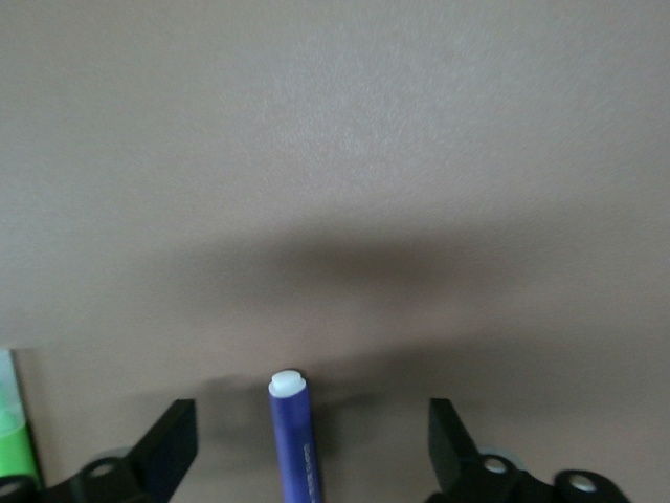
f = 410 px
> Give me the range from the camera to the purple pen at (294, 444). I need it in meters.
approx. 0.153 meters
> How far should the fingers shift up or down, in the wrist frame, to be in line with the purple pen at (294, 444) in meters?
0.008 meters down
